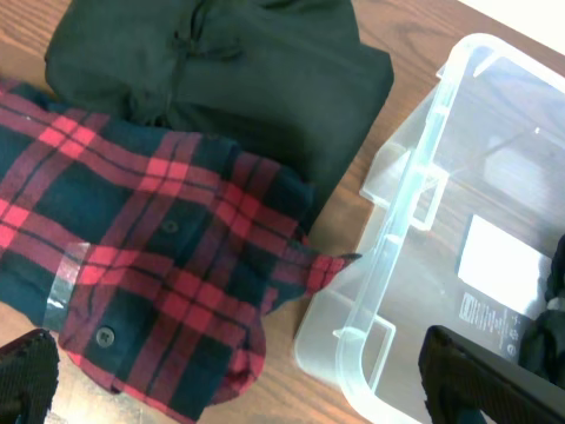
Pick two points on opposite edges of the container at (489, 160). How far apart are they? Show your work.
Physical size ≈ 20.4 cm
Edge pixels: (368, 175), (540, 301)
Size in the image = √((540 − 368)² + (301 − 175)²) = 213 px
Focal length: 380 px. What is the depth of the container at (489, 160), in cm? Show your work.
Distance = focal length × physical size / size in the image = 380 × 20.4 / 213 = 36.4 cm
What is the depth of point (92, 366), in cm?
22.8
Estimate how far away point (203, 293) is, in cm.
23.0
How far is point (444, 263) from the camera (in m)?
0.354
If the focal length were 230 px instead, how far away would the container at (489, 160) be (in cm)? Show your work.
Distance = focal length × physical size / size in the image = 230 × 20.4 / 213 = 22.0 cm
